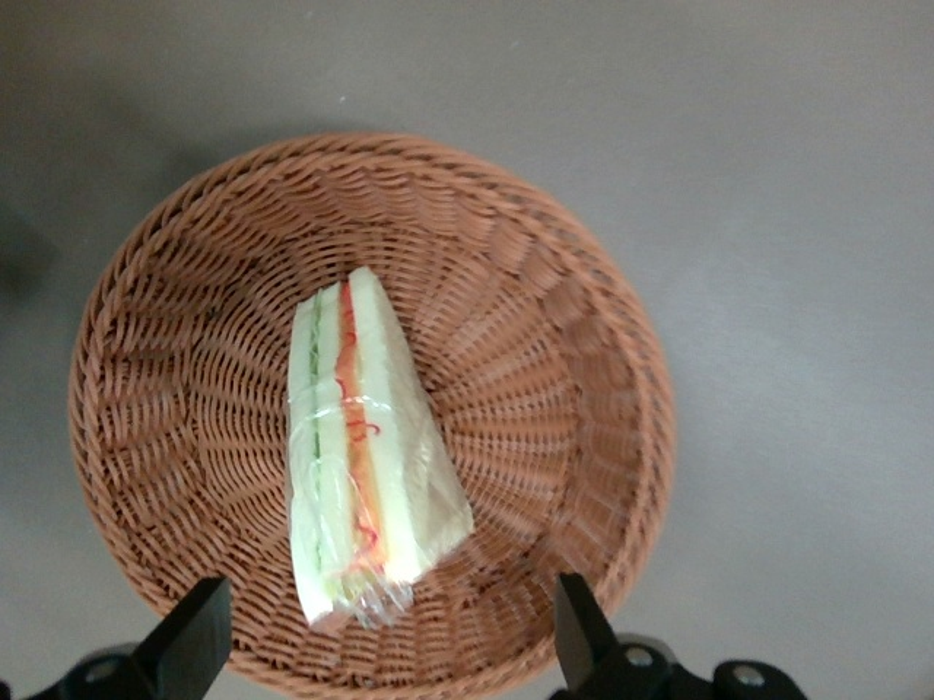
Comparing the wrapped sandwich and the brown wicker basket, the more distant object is the brown wicker basket.
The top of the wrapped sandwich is 12.8 centimetres above the work surface.
